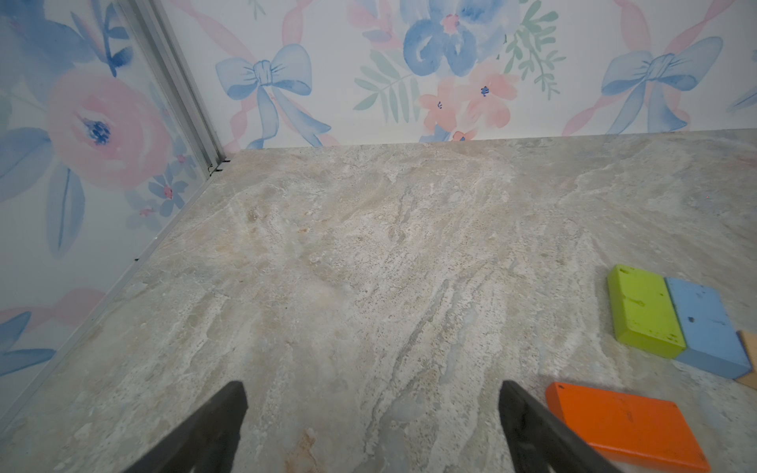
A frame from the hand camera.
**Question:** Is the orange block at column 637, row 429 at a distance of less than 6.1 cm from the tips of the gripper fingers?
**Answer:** No

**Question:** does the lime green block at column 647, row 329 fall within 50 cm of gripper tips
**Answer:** Yes

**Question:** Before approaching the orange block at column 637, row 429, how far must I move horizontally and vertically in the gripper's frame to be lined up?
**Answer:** Right: 13.8 cm, down: 5.6 cm

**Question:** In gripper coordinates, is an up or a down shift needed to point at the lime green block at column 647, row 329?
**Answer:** Down

